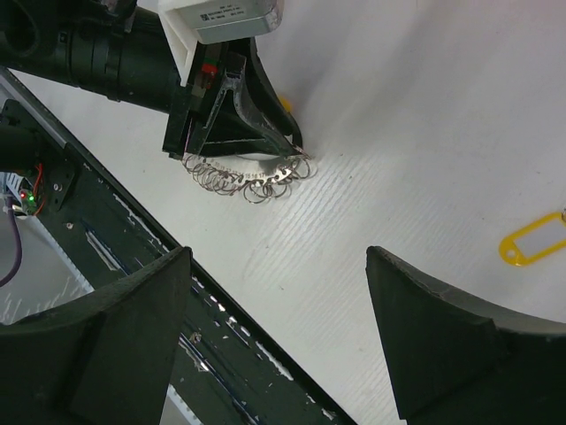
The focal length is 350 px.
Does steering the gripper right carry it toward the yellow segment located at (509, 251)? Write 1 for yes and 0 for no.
1

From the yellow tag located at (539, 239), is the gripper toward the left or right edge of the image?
left

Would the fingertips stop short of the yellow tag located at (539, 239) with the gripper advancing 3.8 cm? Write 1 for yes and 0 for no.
1

